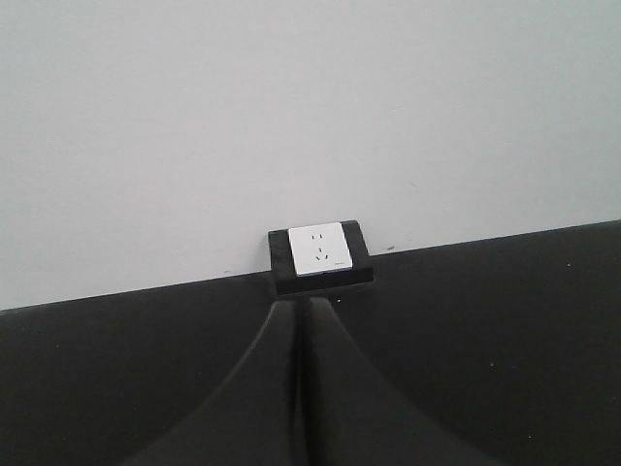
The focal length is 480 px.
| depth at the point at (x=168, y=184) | 72 cm |
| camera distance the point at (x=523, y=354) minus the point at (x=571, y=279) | -14 cm |
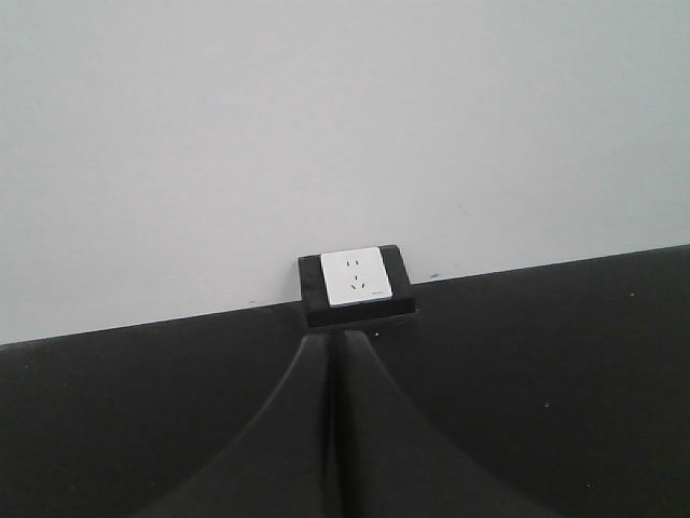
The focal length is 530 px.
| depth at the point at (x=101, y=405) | 58 cm |
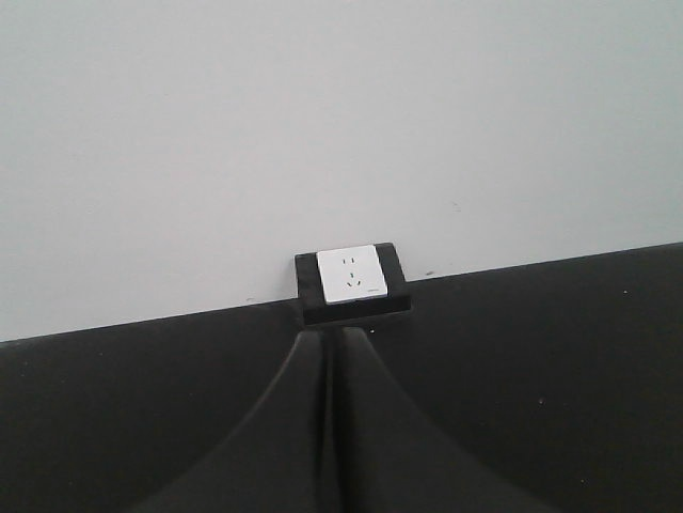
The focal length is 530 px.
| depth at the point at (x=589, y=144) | 78 cm |
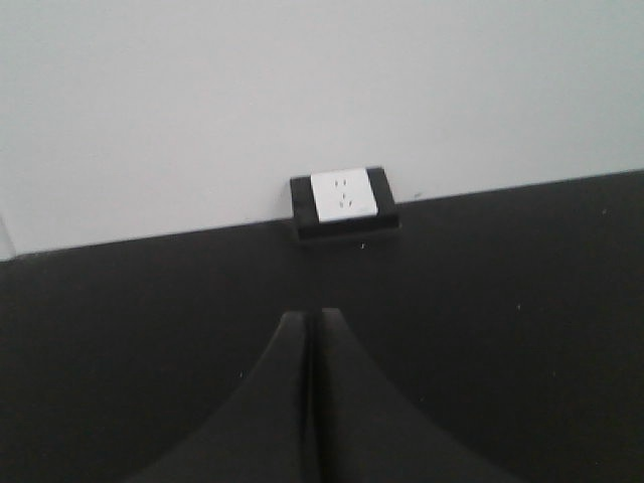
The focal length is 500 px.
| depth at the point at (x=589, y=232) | 65 cm |
